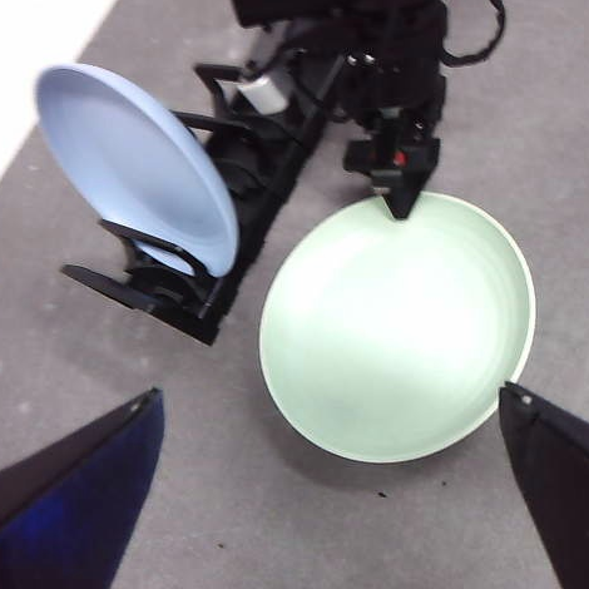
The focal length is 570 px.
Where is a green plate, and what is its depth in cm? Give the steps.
Location: (400, 332)
Edge pixels: (260, 327), (534, 327)
Size in pixels = 534 − 260 = 274 px
Real size ≈ 20.0 cm
Depth = focal length × real size / size in pixels = 570 × 20.0 / 274 = 41.6 cm
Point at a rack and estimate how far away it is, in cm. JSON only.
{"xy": [173, 283], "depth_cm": 49.9}
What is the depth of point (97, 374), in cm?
52.4
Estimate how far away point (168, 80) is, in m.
0.656
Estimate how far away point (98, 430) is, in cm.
10.6
